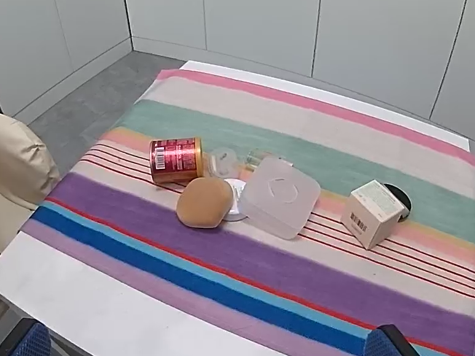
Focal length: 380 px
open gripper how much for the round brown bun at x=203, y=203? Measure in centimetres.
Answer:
I'd put it at 5.7 cm.
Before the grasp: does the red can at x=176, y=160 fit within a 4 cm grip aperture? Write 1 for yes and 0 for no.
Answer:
0
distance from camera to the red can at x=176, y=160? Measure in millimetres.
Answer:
The camera is 464 mm from the red can at x=176, y=160.
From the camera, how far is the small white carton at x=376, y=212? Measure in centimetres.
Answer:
Roughly 39.4 cm from the viewpoint.
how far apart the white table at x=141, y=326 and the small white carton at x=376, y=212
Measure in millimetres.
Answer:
I'd say 285 mm.
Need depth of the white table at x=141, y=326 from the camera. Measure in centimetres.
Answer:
It's about 38.5 cm away.
